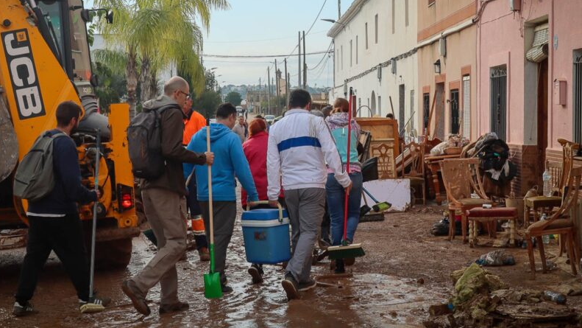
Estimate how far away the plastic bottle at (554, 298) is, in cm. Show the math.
Edge pixels: (542, 293), (566, 301)
Actual size ≈ 20.1 cm
Apparent size = sqrt((566 - 542)^2 + (301 - 293)^2) = 25 px
Focal length ≈ 830 px
Distance = focal length * actual size / apparent size = 830 * 20.1 / 25 = 667.3 cm
